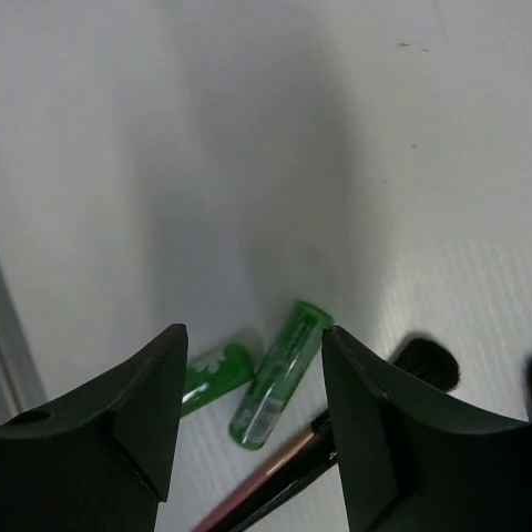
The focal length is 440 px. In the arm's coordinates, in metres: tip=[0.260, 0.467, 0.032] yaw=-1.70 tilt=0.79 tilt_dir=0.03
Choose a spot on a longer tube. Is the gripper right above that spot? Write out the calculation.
Longer tube: pixel (279, 374)
Going straight down, the gripper lands at: (271, 311)
Offset right in the image ≈ 0.006 m
Offset up in the image ≈ -0.023 m
Image right, in the arm's axes = (cos(yaw), sin(yaw)) = (cos(-1.70), sin(-1.70)) = (-0.129, -0.992)
Image up, in the arm's axes = (-sin(yaw), cos(yaw)) = (0.992, -0.129)
Move = offset right × image right + offset up × image up = 0.006 × (-0.129, -0.992) + (-0.023) × (0.992, -0.129) = (-0.024, -0.003) m
Target = tip + move = (0.260, 0.467) + (-0.024, -0.003) = (0.236, 0.464) m
Length of the move = √((-0.024)² + (-0.003)²) = 0.024 m
Lined up (within 0.02 m)? 0.024 ≥ 0.02, so no
